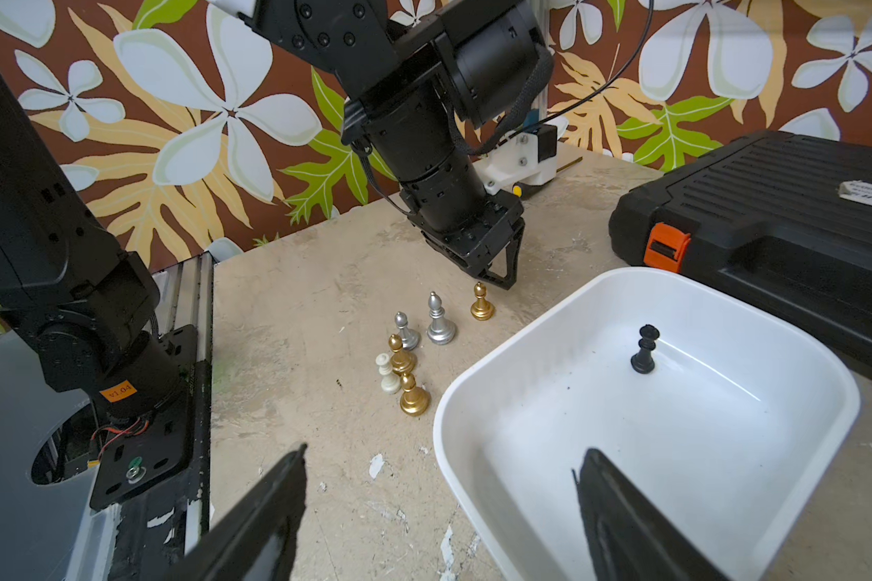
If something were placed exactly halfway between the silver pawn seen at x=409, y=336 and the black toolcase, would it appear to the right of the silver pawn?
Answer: yes
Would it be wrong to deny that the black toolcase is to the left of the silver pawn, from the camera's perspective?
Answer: no
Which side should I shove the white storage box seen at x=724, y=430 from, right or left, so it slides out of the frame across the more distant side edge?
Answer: right
